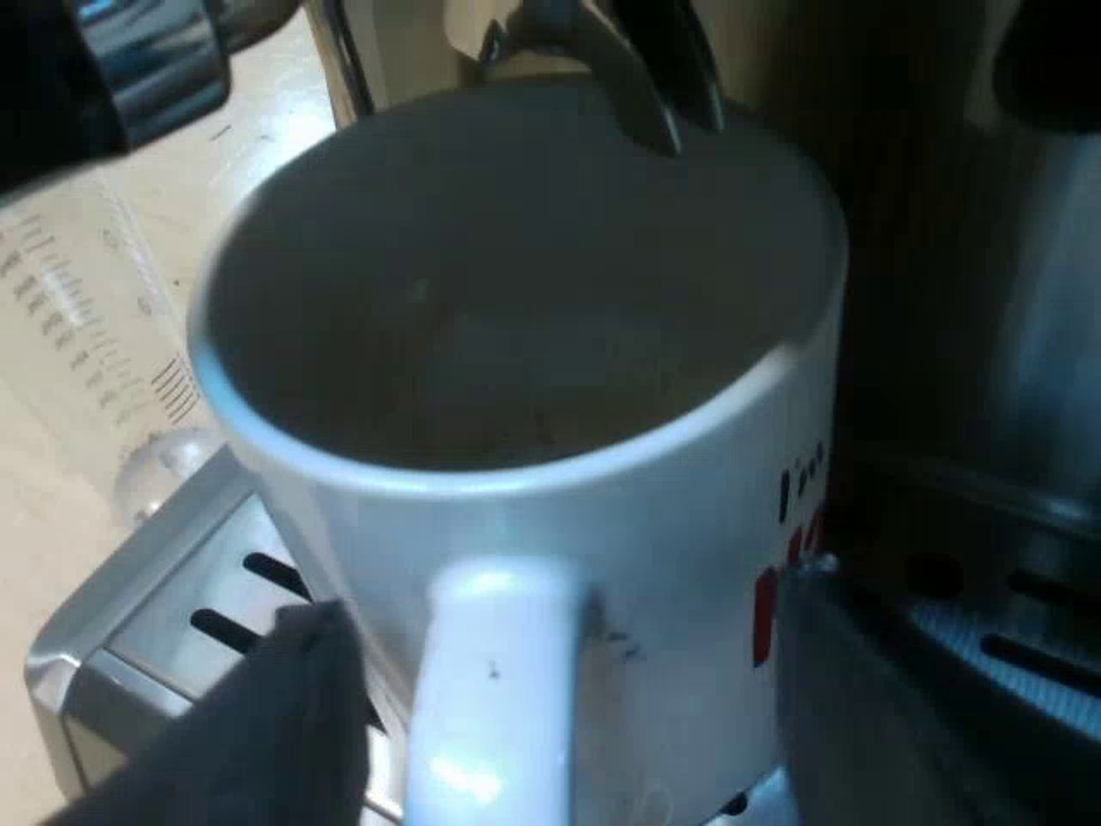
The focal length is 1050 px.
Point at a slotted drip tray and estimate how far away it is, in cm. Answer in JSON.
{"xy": [155, 603], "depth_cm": 22.1}
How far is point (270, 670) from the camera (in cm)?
10.3
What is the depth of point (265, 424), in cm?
12.4
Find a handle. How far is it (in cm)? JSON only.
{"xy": [499, 689], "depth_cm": 10.2}
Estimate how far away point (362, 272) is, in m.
0.158
